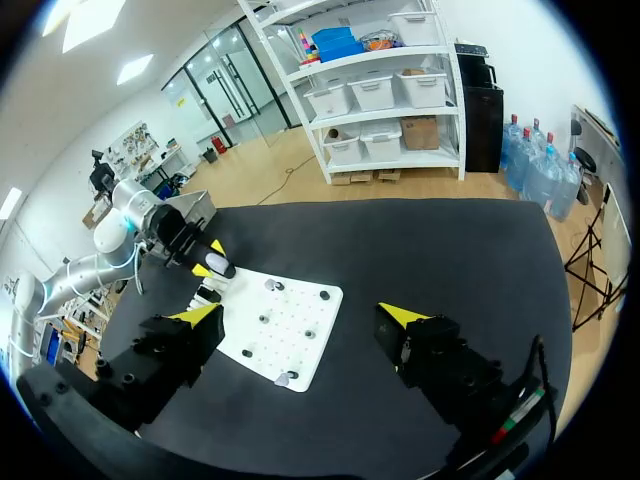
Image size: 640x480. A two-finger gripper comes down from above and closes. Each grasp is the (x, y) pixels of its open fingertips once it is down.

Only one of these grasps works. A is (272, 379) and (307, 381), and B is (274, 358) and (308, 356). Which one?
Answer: A

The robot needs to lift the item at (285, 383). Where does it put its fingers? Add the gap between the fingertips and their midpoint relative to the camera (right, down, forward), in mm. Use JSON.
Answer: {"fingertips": [[273, 380], [306, 381]], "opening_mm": 47, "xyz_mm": [-22, 186, 218]}

